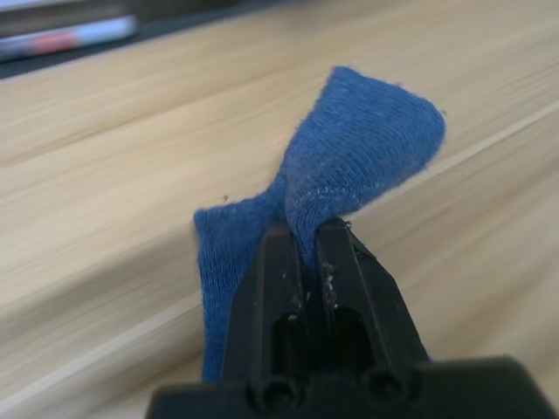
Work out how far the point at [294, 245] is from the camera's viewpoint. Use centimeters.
8.0 cm

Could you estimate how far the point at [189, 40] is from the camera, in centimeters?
20.8 cm

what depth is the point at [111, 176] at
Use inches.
6.2 in

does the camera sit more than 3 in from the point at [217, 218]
yes

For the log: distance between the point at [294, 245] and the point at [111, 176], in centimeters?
11.4 cm

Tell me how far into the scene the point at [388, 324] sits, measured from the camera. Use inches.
2.5 in

